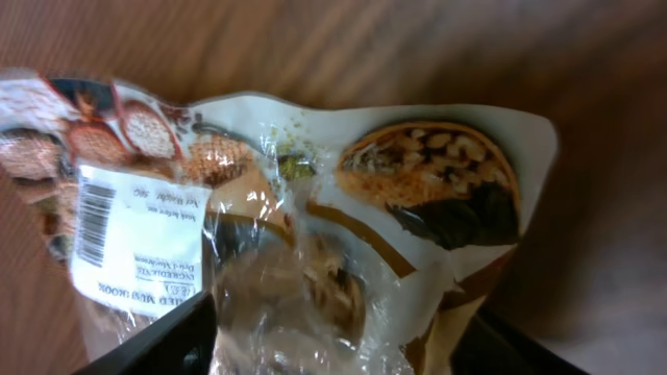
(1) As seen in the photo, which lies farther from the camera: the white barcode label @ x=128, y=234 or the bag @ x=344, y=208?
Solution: the white barcode label
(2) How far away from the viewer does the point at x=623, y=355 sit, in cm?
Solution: 8.2 cm
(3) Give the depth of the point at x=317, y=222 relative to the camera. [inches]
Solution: 3.5 in
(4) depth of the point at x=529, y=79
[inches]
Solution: 2.9 in
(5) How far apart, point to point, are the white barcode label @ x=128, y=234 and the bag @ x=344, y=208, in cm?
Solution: 8.3 cm
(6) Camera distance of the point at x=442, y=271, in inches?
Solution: 3.3 in
